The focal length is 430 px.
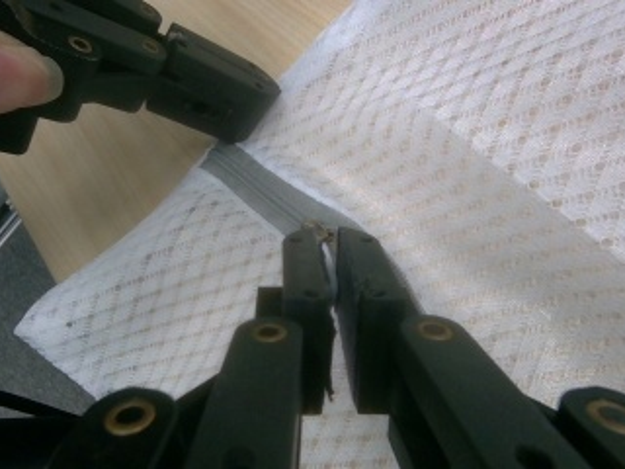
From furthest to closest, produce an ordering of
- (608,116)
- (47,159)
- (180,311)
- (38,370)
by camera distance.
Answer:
(38,370) > (47,159) > (180,311) > (608,116)

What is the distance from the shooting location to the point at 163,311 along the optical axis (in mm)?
144

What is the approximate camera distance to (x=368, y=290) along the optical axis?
0.077 m

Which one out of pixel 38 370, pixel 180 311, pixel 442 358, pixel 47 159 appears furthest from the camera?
pixel 38 370

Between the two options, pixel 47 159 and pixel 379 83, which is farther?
pixel 47 159

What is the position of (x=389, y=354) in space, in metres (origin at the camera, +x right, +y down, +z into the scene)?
(0.014, 0.021, 0.076)

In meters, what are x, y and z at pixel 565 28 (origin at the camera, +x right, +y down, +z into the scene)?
(0.073, -0.060, 0.126)

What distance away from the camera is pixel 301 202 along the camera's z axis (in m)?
0.146

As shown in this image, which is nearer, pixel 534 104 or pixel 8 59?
pixel 8 59

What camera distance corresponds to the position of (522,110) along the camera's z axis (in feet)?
0.419

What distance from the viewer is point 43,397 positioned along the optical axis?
94.7cm

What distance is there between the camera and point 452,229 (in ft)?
0.428

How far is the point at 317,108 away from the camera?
15.0 cm

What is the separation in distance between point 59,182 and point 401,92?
0.506ft

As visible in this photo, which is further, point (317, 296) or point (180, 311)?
point (180, 311)

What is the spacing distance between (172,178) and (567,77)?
13.7 centimetres

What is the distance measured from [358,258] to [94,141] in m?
0.152

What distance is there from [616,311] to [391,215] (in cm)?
6.4

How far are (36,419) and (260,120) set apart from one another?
29.1 centimetres

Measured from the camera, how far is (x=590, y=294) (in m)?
0.116

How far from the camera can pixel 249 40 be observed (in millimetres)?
171

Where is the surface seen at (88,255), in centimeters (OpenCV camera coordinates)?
(-9.5, 0.9, 17.5)

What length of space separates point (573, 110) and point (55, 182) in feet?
0.667
